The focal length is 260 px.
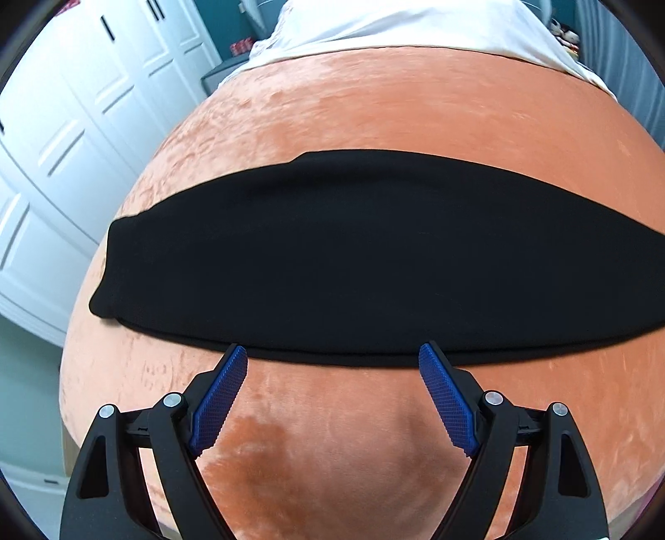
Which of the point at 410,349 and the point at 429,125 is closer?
the point at 410,349

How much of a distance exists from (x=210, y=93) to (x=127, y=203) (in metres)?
1.435

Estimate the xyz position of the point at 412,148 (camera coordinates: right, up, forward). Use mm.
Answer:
(94, 156, 269)

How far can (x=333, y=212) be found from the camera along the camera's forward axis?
221mm

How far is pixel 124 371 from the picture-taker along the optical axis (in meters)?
0.201

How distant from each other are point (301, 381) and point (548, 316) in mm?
190

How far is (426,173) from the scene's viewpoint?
22.4 centimetres

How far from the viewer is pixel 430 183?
0.718ft

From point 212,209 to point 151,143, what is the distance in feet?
3.933

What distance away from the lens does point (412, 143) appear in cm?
27.3

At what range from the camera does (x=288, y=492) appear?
0.127m

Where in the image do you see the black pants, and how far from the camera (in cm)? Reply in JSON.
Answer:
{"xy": [353, 258], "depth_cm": 19.6}

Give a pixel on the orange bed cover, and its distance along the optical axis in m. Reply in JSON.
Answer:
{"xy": [415, 104], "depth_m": 0.325}

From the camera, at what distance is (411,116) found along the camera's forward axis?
30.7 cm

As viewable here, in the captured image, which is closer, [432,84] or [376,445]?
[376,445]

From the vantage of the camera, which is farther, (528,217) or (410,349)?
(528,217)

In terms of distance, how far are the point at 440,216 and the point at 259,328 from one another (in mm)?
171

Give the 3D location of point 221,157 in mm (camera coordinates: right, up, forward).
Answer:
(-182, 199, 357)

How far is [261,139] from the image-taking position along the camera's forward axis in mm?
354
